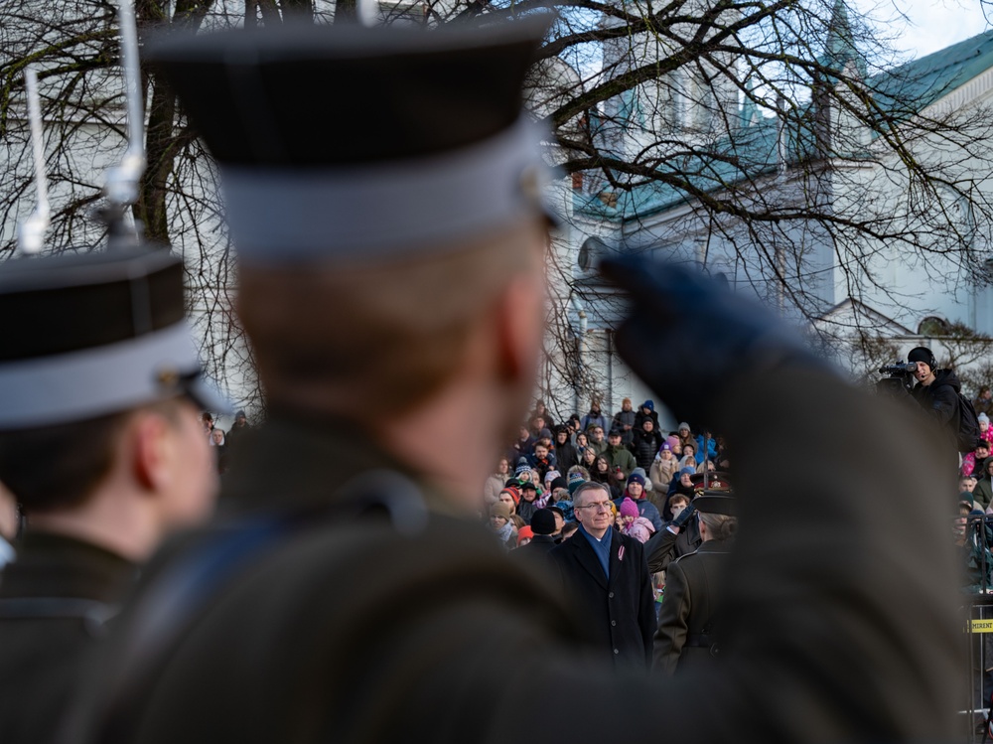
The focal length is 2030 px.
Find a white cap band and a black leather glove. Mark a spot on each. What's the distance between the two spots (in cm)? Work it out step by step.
White cap band: pixel (383, 202), depth: about 130.9 cm
Black leather glove: pixel (695, 333), depth: about 132.5 cm
Difference in the image plane: about 21.9 cm
Depth difference = 132.5 - 130.9 = 1.6 cm
Distance = sqrt(difference in the image plane^2 + depth difference^2) = sqrt(21.9^2 + 1.6^2) = 22.0 cm
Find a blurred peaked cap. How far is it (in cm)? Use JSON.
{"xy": [361, 134], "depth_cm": 131.1}
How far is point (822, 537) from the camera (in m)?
1.256
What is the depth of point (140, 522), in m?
1.717
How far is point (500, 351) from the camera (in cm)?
132.2
